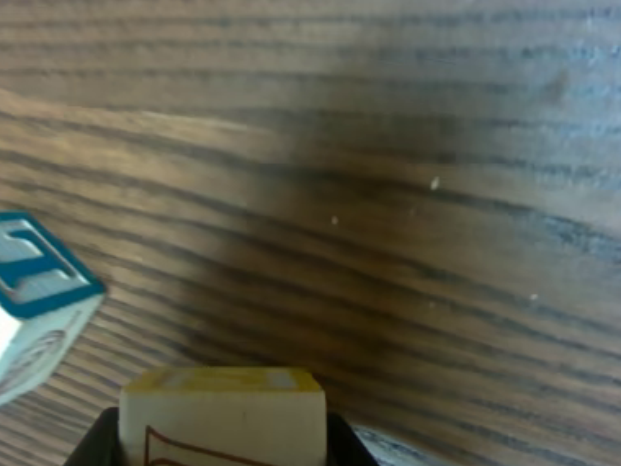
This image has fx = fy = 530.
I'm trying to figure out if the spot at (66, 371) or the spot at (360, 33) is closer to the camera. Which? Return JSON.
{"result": "spot at (360, 33)"}
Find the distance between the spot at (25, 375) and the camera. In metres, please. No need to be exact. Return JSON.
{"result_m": 0.11}
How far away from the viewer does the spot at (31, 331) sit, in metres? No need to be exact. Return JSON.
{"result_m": 0.09}
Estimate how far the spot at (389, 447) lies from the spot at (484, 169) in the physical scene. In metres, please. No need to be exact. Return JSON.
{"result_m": 0.06}
